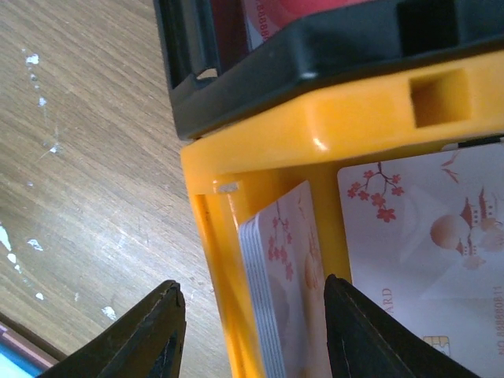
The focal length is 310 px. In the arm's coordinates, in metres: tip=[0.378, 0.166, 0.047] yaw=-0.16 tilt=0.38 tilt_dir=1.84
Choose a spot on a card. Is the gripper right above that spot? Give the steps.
Card: at (424, 216)
Spot straight below the gripper: (254, 296)
Error right in the picture ~ 0.056 m
Error up in the picture ~ 0.021 m
Picture right, in the arm's axes = (cos(yaw), sin(yaw)) = (cos(-0.16), sin(-0.16)) = (0.987, -0.159)
Picture up, in the arm's axes = (-sin(yaw), cos(yaw)) = (0.159, 0.987)
Move = error right * picture right + error up * picture up = 0.056 * (0.987, -0.159) + 0.021 * (0.159, 0.987) = (0.059, 0.012) m
New position = tip + move = (0.378, 0.166) + (0.059, 0.012) = (0.437, 0.178) m
Distance to move = sqrt(0.059**2 + 0.012**2) = 0.060 m
Lined up (within 0.02 m)? 0.060 >= 0.02, so no
